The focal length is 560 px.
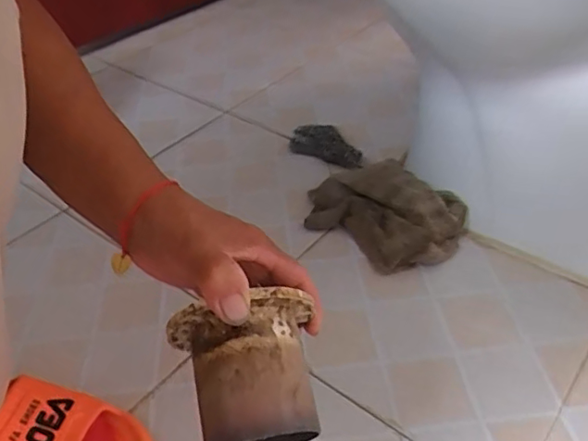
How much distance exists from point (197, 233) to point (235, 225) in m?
0.03

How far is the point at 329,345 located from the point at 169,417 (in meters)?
0.17

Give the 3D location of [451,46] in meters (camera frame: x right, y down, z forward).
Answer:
(0.155, -0.171, 0.553)

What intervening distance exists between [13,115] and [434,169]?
2.288ft

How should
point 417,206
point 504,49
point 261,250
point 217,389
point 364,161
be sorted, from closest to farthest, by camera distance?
point 217,389 → point 261,250 → point 504,49 → point 417,206 → point 364,161

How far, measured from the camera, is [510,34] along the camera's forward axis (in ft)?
1.48

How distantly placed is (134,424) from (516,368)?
347 millimetres

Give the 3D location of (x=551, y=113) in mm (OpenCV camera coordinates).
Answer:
(272, -113, 591)

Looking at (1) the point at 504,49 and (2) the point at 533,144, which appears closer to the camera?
(1) the point at 504,49

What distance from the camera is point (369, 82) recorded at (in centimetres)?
96.4

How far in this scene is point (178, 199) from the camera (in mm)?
344

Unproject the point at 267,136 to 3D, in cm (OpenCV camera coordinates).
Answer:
(-4.3, -13.5, 90.1)

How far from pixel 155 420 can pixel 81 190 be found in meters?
0.24

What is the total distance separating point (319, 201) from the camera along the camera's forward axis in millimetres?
701

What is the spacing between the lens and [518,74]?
1.711 ft

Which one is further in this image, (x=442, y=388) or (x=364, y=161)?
(x=364, y=161)

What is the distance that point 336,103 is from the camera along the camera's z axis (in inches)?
41.66

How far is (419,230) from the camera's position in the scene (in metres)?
0.61

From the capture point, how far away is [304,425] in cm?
29.7

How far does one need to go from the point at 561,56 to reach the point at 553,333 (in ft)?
0.86

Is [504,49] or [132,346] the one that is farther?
[132,346]

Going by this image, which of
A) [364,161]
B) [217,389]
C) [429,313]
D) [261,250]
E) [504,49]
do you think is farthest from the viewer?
[364,161]

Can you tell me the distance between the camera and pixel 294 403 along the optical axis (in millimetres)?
301
